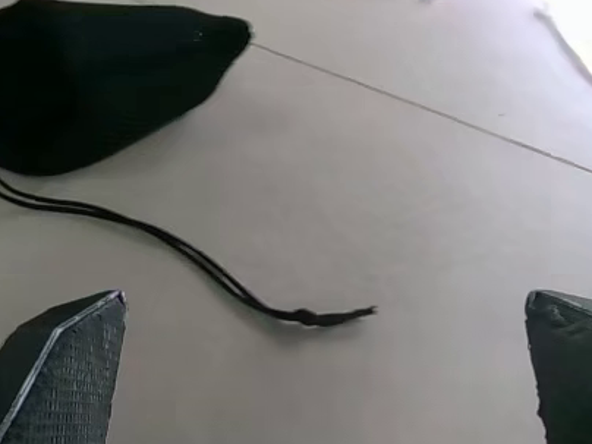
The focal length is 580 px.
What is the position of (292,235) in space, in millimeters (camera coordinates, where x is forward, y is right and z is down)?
(245, -2, 6)

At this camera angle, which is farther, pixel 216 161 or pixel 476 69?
pixel 476 69

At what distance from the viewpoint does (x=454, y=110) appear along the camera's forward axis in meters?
0.347

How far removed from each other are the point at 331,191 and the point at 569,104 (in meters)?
0.190

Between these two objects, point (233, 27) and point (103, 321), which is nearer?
point (103, 321)

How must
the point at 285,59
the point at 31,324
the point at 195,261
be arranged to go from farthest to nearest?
the point at 285,59 → the point at 195,261 → the point at 31,324

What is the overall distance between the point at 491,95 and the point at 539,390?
0.993ft

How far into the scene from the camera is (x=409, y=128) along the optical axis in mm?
327

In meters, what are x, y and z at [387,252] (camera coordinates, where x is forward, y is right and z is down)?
(0.246, 0.038, 0.013)

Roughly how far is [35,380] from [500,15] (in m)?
0.475

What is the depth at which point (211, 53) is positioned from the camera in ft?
0.945

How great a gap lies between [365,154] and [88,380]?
0.237 meters

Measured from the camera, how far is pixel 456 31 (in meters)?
0.434

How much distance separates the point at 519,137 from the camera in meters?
0.335

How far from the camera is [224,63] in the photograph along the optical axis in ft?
0.978

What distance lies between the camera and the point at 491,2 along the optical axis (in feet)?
1.580

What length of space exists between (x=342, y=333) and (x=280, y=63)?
20.5 cm

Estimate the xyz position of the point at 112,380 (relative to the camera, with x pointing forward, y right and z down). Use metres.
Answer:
(0.093, -0.030, 0.026)

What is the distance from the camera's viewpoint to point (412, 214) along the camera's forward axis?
0.269 m

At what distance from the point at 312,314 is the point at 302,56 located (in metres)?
0.212

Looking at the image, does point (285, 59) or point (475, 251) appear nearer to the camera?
point (475, 251)

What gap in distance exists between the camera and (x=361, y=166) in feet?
0.961

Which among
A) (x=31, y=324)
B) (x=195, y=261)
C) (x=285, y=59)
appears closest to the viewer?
(x=31, y=324)
